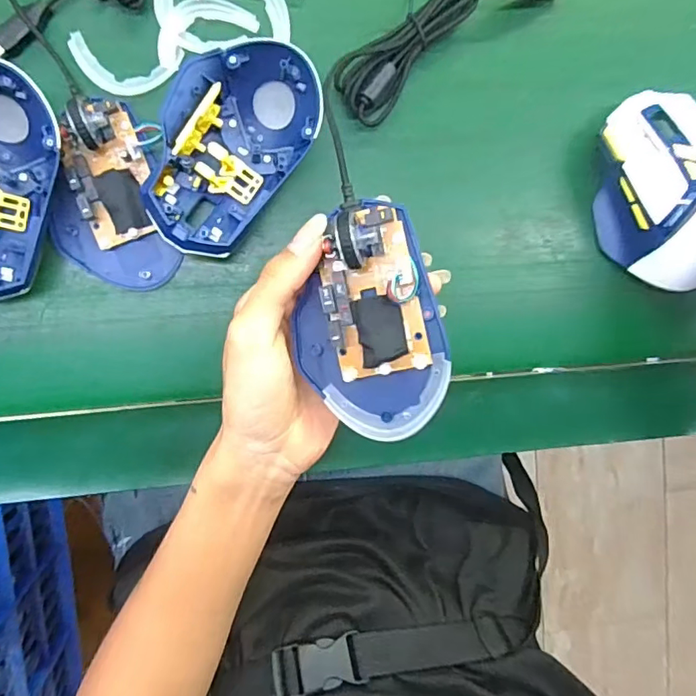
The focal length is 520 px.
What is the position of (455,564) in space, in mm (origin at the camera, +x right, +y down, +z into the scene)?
(79, 162, 399)

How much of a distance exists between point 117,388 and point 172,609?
131mm

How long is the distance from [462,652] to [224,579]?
0.570ft

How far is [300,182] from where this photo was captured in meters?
0.322

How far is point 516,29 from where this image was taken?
1.119 feet

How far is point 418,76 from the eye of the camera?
327 millimetres

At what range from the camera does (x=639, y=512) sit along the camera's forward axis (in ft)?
4.015

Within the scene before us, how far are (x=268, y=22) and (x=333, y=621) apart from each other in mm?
382

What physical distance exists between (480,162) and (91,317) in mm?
263

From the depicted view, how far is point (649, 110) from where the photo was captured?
1.083ft

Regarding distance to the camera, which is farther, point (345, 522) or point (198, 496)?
point (345, 522)

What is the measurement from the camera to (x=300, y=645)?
1.103ft

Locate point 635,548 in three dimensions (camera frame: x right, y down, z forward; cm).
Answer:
(64.8, 45.7, 123.8)

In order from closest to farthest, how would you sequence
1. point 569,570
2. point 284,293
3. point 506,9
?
point 284,293 → point 506,9 → point 569,570

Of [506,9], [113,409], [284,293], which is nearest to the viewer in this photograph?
[284,293]

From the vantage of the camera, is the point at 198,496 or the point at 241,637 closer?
the point at 198,496

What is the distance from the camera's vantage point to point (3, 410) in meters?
0.308

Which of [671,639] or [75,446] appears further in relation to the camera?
[671,639]

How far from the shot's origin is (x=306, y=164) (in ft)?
1.045

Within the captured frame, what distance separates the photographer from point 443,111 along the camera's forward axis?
0.333 m

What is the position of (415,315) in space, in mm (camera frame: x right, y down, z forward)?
(31, -15, 252)

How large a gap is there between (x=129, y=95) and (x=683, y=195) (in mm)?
327

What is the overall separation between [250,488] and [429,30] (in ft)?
0.931
